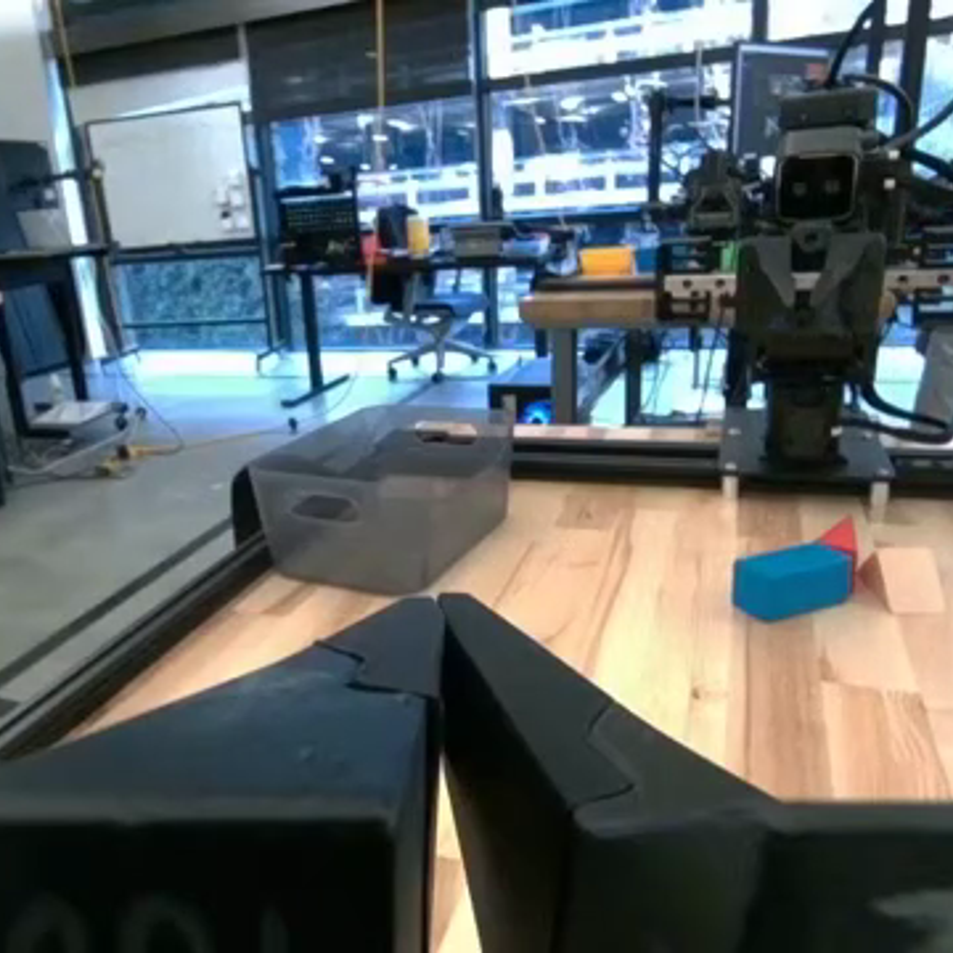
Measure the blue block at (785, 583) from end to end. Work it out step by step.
Actual size ~ 7.3 cm
Endpoints: (735, 594), (852, 569)
Apparent size = sqrt((852 - 735)**2 + (594 - 569)**2) = 120 px
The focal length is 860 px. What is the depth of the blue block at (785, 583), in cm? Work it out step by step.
Distance = focal length * actual size / apparent size = 860 * 7.3 / 120 = 52.3 cm
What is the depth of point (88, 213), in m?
5.141
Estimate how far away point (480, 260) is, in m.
4.209
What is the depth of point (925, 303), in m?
0.531
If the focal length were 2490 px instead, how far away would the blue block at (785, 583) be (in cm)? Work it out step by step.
Distance = focal length * actual size / apparent size = 2490 * 7.3 / 120 = 151.5 cm
